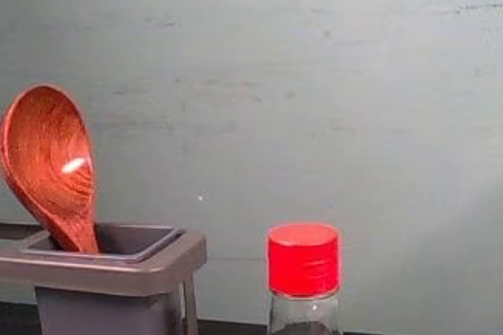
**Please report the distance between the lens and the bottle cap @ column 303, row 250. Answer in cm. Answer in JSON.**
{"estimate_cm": 23.2}

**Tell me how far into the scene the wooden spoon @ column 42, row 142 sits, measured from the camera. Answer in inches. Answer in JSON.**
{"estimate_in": 11.7}

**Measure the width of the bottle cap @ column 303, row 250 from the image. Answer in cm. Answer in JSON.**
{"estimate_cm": 2.7}

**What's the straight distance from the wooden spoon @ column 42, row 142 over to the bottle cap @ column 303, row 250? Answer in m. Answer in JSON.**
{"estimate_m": 0.142}

